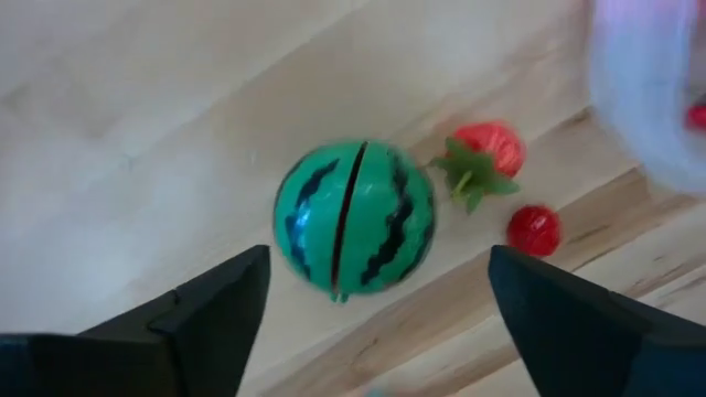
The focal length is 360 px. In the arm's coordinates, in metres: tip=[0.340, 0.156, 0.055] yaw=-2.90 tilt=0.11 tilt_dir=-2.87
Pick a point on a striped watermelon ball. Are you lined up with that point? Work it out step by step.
Striped watermelon ball: at (354, 203)
Where the gripper would land: (383, 249)
Error right in the image ≈ -0.009 m
Error up in the image ≈ 0.015 m
Image right, in the arm's axes = (cos(yaw), sin(yaw)) = (cos(-2.90), sin(-2.90)) = (-0.971, -0.239)
Image up, in the arm's axes = (-sin(yaw), cos(yaw)) = (0.239, -0.971)
Move = error right · image right + error up · image up = -0.009 · (-0.971, -0.239) + 0.015 · (0.239, -0.971) = (0.012, -0.012) m
New position = tip + move = (0.340, 0.156) + (0.012, -0.012) = (0.352, 0.144) m
Distance to move = √(0.012² + (-0.012)²) = 0.017 m
Lined up (within 0.02 m)? 0.017 < 0.02, so yes
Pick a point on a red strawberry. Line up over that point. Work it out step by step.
Red strawberry: at (535, 225)
Where the gripper would land: (383, 249)
Error right in the image ≈ 0.083 m
Error up in the image ≈ -0.014 m, after correcting for the viewing angle (in raw pixels, the point is above the landing spot)
Image right, in the arm's axes = (cos(yaw), sin(yaw)) = (cos(-2.90), sin(-2.90)) = (-0.971, -0.239)
Image up, in the arm's axes = (-sin(yaw), cos(yaw)) = (0.239, -0.971)
Move = error right · image right + error up · image up = 0.083 · (-0.971, -0.239) + (-0.014) · (0.239, -0.971) = (-0.084, -0.006) m
New position = tip + move = (0.340, 0.156) + (-0.084, -0.006) = (0.256, 0.150) m
Distance to move = √((-0.084)² + (-0.006)²) = 0.084 m
Lined up already (within 0.02 m)? 0.084 ≥ 0.02, so no
